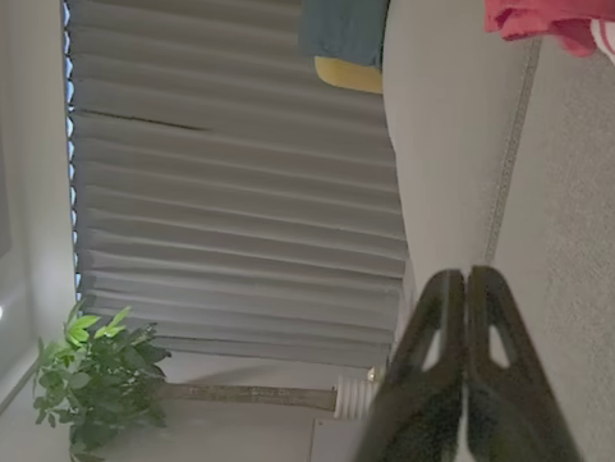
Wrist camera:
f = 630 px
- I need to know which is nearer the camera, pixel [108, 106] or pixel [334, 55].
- pixel [334, 55]
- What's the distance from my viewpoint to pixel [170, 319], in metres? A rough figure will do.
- roughly 4.6 metres
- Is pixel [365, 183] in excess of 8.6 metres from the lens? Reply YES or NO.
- NO
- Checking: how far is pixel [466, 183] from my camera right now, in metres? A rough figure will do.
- roughly 0.7 metres
